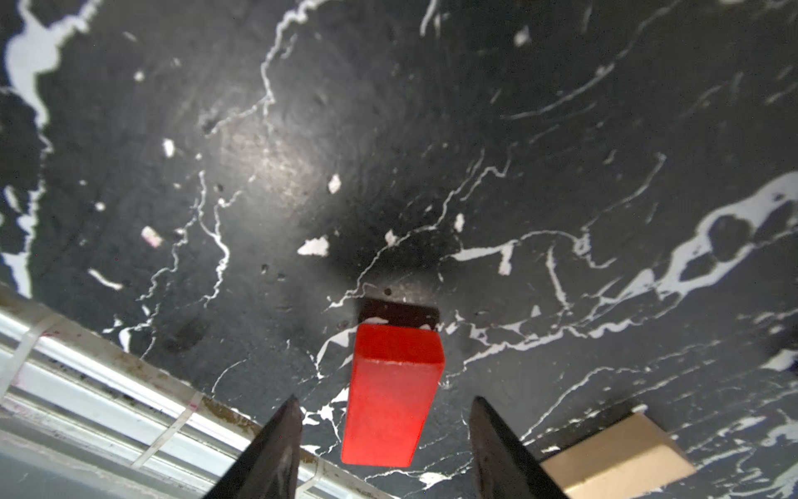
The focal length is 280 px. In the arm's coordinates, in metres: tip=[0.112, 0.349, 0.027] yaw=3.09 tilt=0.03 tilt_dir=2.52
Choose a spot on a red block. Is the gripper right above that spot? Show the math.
Red block: pixel (392, 392)
Going straight down, the gripper lands at: (389, 404)
Gap right in the picture ≈ 0.001 m
Gap up in the picture ≈ 0.006 m
Picture right, in the arm's axes = (cos(yaw), sin(yaw)) = (cos(3.09), sin(3.09)) = (-0.999, 0.052)
Picture up, in the arm's axes = (-sin(yaw), cos(yaw)) = (-0.052, -0.999)
Move = gap right * picture right + gap up * picture up = 0.001 * (-0.999, 0.052) + 0.006 * (-0.052, -0.999) = (-0.001, -0.006) m
Target = tip + move = (0.112, 0.349) + (-0.001, -0.006) = (0.111, 0.343) m
Length of the move = sqrt((-0.001)^2 + (-0.006)^2) = 0.006 m
Lined up (within 0.02 m)? 0.006 < 0.02, so yes
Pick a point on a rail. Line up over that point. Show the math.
Rail: pixel (86, 379)
Going straight down, the gripper lands at: (389, 404)
Gap right in the picture ≈ -0.127 m
Gap up in the picture ≈ -0.009 m, after correcting for the viewing angle (in raw pixels, the point is above the landing spot)
Picture right, in the arm's axes = (cos(yaw), sin(yaw)) = (cos(3.09), sin(3.09)) = (-0.999, 0.052)
Picture up, in the arm's axes = (-sin(yaw), cos(yaw)) = (-0.052, -0.999)
Move = gap right * picture right + gap up * picture up = -0.127 * (-0.999, 0.052) + (-0.009) * (-0.052, -0.999) = (0.127, 0.002) m
Target = tip + move = (0.112, 0.349) + (0.127, 0.002) = (0.239, 0.351) m
Length of the move = sqrt(0.127^2 + 0.002^2) = 0.127 m
Lined up already (within 0.02 m)? 0.127 >= 0.02, so no
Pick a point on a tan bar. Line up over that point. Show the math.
Tan bar: pixel (617, 449)
Going straight down, the gripper lands at: (389, 404)
Gap right in the picture ≈ 0.100 m
Gap up in the picture ≈ -0.038 m
Picture right, in the arm's axes = (cos(yaw), sin(yaw)) = (cos(3.09), sin(3.09)) = (-0.999, 0.052)
Picture up, in the arm's axes = (-sin(yaw), cos(yaw)) = (-0.052, -0.999)
Move = gap right * picture right + gap up * picture up = 0.100 * (-0.999, 0.052) + (-0.038) * (-0.052, -0.999) = (-0.098, 0.043) m
Target = tip + move = (0.112, 0.349) + (-0.098, 0.043) = (0.014, 0.392) m
Length of the move = sqrt((-0.098)^2 + 0.043^2) = 0.107 m
Lined up already (within 0.02 m)? 0.107 >= 0.02, so no
